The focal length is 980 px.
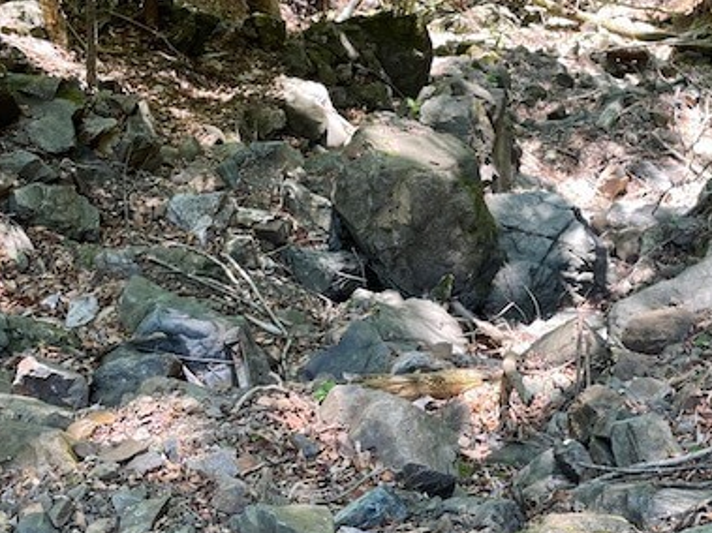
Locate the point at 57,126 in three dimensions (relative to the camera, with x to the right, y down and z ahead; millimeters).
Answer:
(-1973, -942, 6861)

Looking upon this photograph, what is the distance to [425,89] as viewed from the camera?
9.12 m

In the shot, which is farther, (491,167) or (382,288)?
(491,167)

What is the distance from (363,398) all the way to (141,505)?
948 millimetres

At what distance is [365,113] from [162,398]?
5.46 meters

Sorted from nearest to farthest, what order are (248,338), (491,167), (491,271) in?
(248,338)
(491,271)
(491,167)

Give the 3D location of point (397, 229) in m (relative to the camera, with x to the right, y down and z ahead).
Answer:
(0.25, -0.22, 5.74)

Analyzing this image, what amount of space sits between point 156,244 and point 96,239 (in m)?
0.37

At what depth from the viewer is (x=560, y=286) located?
5863 mm

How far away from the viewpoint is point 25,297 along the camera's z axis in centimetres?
552

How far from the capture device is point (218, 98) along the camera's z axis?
8.75 metres

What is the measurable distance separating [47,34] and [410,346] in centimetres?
489

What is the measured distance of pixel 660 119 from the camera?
8.46 m

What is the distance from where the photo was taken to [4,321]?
16.8 ft

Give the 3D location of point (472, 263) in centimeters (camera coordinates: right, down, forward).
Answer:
(69, -2, 572)

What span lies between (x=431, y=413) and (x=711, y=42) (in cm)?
735

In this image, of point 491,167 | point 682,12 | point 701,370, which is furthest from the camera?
point 682,12

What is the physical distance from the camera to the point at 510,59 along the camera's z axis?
10551mm

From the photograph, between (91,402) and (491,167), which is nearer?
(91,402)

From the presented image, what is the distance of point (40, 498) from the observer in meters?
3.48

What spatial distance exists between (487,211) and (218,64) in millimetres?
4367

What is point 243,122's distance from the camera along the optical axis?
8198 millimetres

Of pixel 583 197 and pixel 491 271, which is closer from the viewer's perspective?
pixel 491 271
